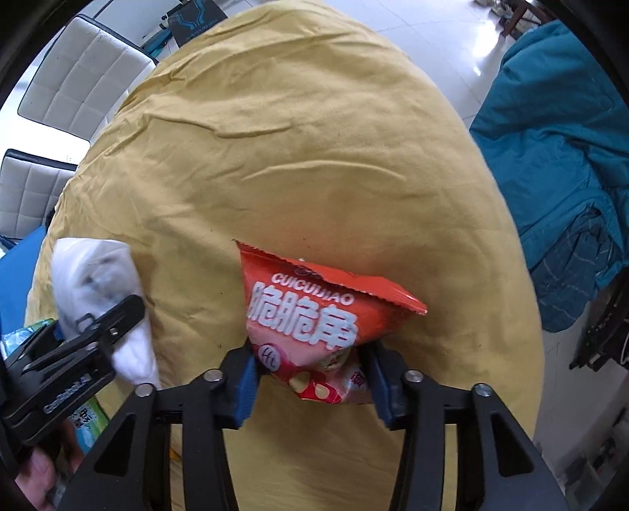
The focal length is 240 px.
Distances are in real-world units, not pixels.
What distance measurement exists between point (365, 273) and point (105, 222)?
19.2 centimetres

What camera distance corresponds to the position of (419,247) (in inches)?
4.10

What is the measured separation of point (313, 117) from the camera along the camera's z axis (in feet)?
0.35

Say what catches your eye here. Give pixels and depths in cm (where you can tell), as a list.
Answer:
- white packet (94, 283)
- red snack bag (311, 311): 8.8 cm

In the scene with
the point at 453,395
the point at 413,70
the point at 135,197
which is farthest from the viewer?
the point at 135,197

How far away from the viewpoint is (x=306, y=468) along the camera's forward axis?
0.14m

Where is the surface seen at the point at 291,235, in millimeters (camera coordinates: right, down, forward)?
(-10, -15, 114)

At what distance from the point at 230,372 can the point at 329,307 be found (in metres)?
0.04

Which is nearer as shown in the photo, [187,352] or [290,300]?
[290,300]

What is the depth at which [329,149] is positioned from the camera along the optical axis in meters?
0.11

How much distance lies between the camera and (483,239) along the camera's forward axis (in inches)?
3.90

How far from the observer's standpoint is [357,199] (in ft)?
0.35

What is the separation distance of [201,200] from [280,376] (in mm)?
101

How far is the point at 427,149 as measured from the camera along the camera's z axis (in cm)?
9.8

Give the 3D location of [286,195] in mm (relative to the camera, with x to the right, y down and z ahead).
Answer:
(-12, -34, 113)

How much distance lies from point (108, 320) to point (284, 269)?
11.4 cm

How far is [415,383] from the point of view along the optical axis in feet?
0.23

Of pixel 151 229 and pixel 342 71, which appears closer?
pixel 342 71
